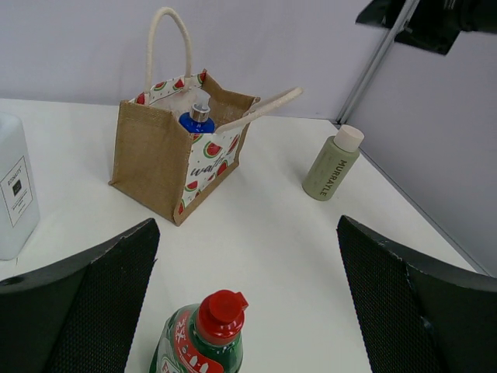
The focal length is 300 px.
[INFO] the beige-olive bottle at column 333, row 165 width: 6.6 cm
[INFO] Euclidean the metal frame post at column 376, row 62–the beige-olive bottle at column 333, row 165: 50.5 cm
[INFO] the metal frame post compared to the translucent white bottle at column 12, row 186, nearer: the translucent white bottle
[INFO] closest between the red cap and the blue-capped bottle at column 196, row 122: the red cap
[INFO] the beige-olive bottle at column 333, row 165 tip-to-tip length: 16.0 cm
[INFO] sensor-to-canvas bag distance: 44.3 cm
